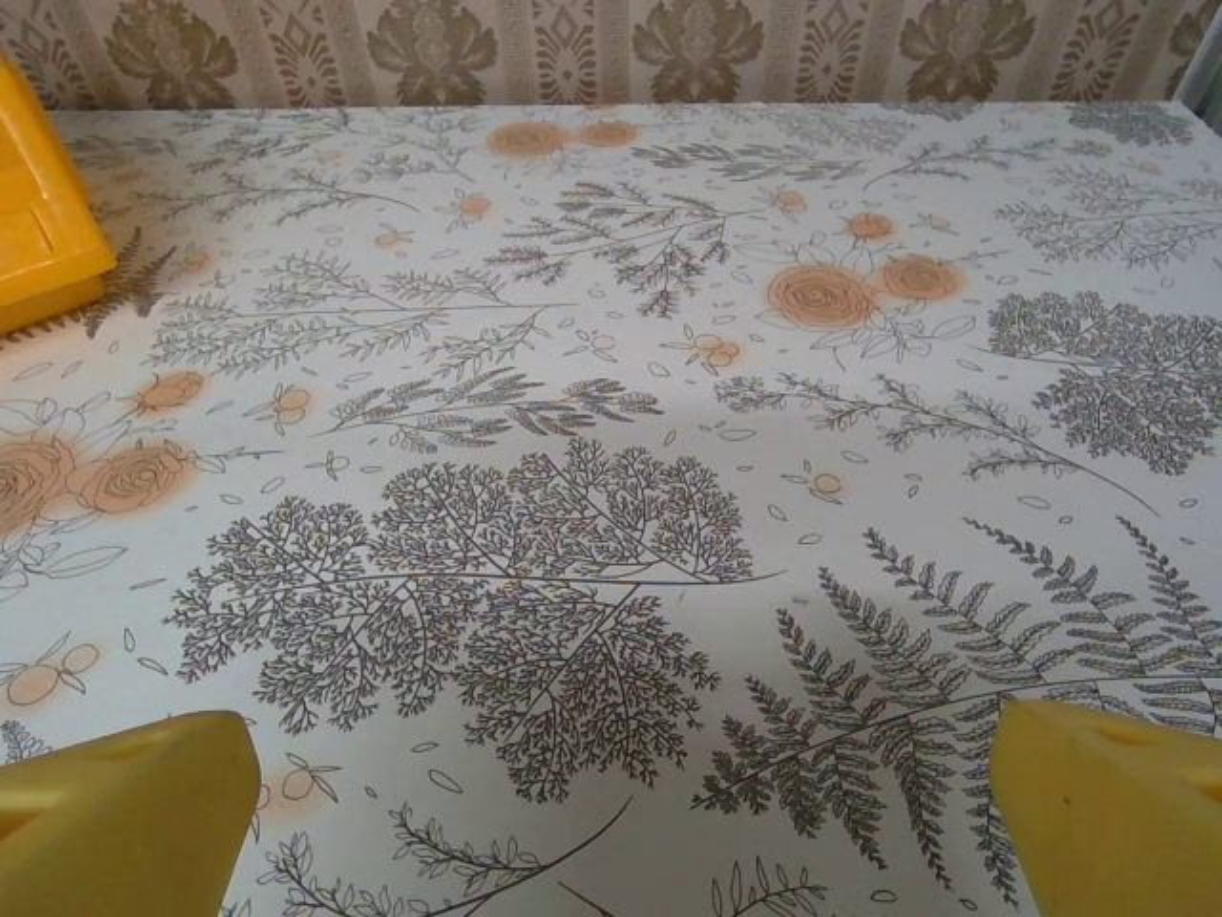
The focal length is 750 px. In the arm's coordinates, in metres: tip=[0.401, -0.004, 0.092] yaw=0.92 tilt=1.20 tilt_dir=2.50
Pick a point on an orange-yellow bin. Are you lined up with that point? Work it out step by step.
Orange-yellow bin: pixel (37, 230)
Where the gripper would land if it went straight down: (634, 902)
Error right in the image ≈ -0.201 m
Error up in the image ≈ 0.196 m
Image right, in the arm's axes = (cos(yaw), sin(yaw)) = (cos(0.92), sin(0.92)) = (0.606, 0.796)
Image up, in the arm's axes = (-sin(yaw), cos(yaw)) = (-0.796, 0.606)
Move = error right × image right + error up × image up = -0.201 × (0.606, 0.796) + 0.196 × (-0.796, 0.606) = (-0.278, -0.041) m
New position = tip + move = (0.401, -0.004) + (-0.278, -0.041) = (0.123, -0.045) m
Length of the move = √((-0.278)² + (-0.041)²) = 0.281 m
Lined up (within 0.02 m)? 0.281 ≥ 0.02, so no
